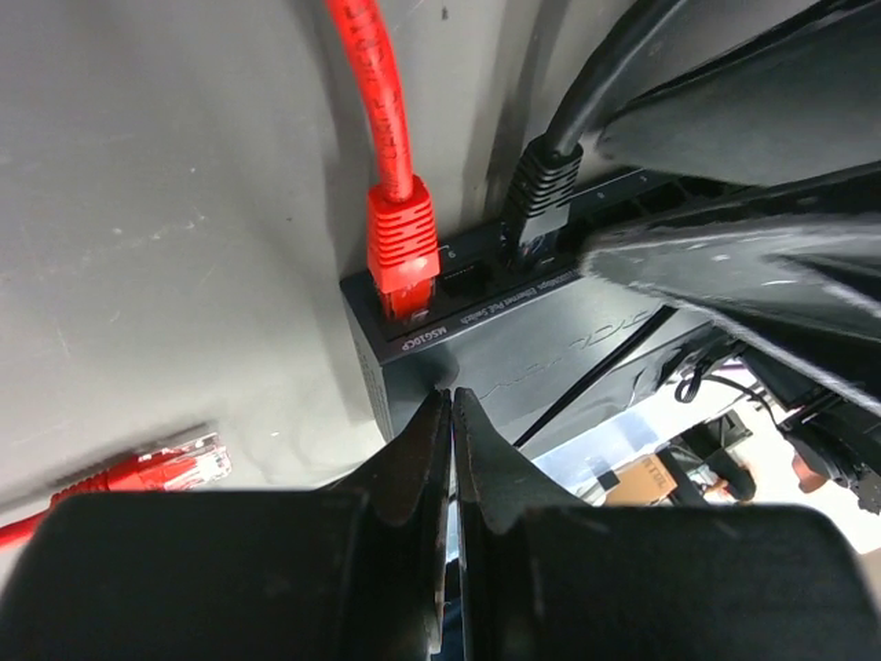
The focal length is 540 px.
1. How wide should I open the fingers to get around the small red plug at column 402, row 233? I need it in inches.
Approx. 0.5 in
